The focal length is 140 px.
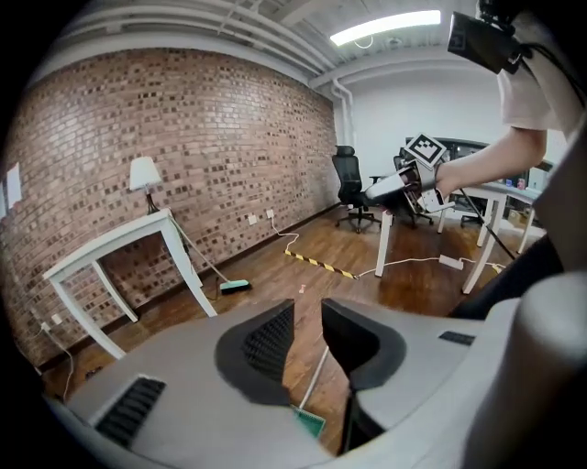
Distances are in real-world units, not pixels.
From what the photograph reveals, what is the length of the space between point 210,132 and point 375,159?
8.292 feet

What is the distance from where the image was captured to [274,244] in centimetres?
171.8

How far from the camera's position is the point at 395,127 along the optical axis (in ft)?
5.62

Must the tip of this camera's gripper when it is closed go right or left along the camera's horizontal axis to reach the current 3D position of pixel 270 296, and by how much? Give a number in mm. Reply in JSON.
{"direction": "left", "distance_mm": 233}

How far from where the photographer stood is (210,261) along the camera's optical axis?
1.20 meters

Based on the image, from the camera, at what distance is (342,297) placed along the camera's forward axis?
0.86m

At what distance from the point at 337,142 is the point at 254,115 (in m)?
1.93

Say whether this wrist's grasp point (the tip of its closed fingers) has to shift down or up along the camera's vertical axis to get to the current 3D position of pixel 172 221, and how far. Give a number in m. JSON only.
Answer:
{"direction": "up", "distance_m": 0.117}

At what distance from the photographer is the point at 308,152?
77.76 inches

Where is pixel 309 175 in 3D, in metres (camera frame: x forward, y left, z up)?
(2.090, -0.138, 0.894)

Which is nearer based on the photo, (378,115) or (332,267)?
(332,267)

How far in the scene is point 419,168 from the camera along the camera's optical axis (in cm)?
14.6

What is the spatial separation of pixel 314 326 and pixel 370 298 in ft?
1.35

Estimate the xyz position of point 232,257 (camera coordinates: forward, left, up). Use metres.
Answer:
(1.375, 0.730, -0.281)

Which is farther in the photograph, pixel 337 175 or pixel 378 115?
pixel 337 175

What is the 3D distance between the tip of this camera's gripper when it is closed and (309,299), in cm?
87.6

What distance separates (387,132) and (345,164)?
118.0cm

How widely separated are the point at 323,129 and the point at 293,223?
180.3 cm

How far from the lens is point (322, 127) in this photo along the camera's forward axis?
2109mm

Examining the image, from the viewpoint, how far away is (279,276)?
1.15 meters

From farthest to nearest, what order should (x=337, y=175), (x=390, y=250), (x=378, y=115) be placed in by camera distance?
1. (x=337, y=175)
2. (x=378, y=115)
3. (x=390, y=250)

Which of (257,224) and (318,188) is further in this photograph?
(318,188)

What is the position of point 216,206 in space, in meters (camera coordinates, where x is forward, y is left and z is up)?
(1.171, 0.788, 0.237)

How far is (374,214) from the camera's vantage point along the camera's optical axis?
222.6cm

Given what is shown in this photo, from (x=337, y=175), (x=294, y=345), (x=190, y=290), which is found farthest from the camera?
(x=337, y=175)

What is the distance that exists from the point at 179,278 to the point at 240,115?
66.53 inches

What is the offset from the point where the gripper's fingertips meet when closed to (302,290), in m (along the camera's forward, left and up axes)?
(0.860, -0.002, -0.384)
